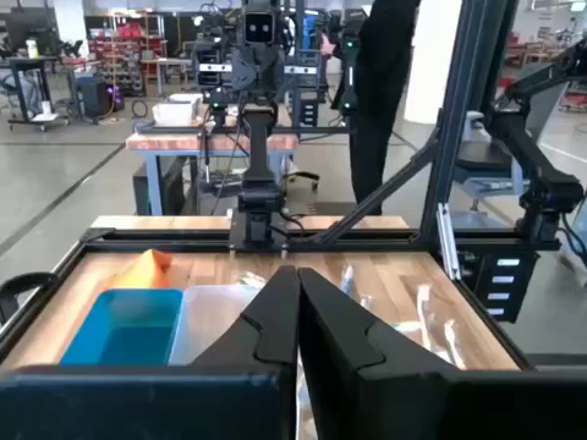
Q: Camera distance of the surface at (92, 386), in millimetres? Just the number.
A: 33
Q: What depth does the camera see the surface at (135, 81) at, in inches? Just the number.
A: 213.3
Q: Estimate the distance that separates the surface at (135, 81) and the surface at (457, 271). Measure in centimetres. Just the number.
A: 567.6
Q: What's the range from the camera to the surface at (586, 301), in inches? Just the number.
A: 88.5
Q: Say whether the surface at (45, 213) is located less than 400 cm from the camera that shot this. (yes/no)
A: yes
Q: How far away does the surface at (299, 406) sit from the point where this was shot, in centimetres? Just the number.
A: 48.5
